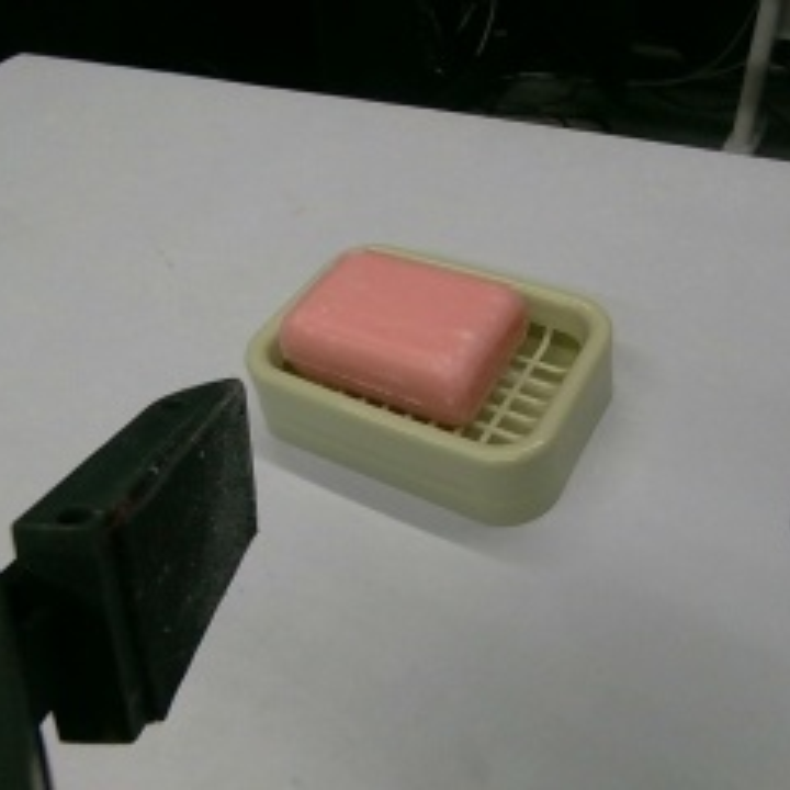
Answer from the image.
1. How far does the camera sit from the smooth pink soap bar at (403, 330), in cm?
around 24 centimeters
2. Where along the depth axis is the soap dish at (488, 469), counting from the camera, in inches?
around 9 inches
